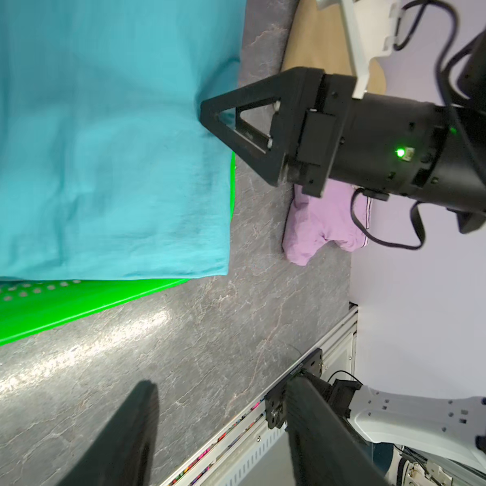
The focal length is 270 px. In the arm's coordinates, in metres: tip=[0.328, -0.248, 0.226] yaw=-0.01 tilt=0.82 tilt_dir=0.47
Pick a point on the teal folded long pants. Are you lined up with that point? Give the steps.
Teal folded long pants: pixel (16, 146)
Where the gripper would land if lowered straight down: (95, 305)
Gap right in the picture ≈ -0.034 m
Gap up in the picture ≈ 0.091 m
Picture right, in the arm's axes = (cos(yaw), sin(yaw)) = (cos(-0.01), sin(-0.01)) = (1.000, -0.010)
Picture up, in the arm's axes = (-sin(yaw), cos(yaw)) = (0.010, 1.000)
Move = gap right × picture right + gap up × picture up = -0.034 × (1.000, -0.010) + 0.091 × (0.010, 1.000) = (-0.033, 0.091) m
New position = tip + move = (0.328, -0.248) + (-0.033, 0.091) = (0.295, -0.157) m
Length of the move = √((-0.033)² + 0.091²) = 0.097 m
Lined up (within 0.02 m)? 0.097 ≥ 0.02, so no
